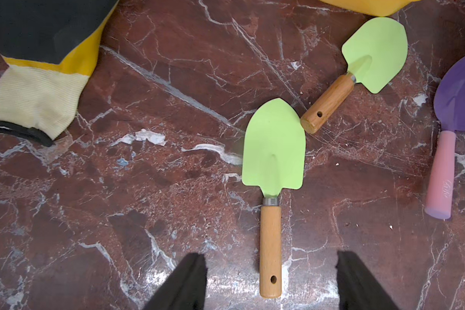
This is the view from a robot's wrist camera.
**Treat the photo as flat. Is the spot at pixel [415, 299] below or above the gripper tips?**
In the photo, the spot at pixel [415, 299] is below the gripper tips.

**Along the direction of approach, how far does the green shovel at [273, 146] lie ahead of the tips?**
Around 18.9 centimetres forward.

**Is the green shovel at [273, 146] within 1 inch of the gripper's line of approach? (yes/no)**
no

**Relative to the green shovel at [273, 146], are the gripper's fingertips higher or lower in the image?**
The gripper's fingertips are lower in the image.

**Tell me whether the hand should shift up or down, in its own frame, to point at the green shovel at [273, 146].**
Shift down.

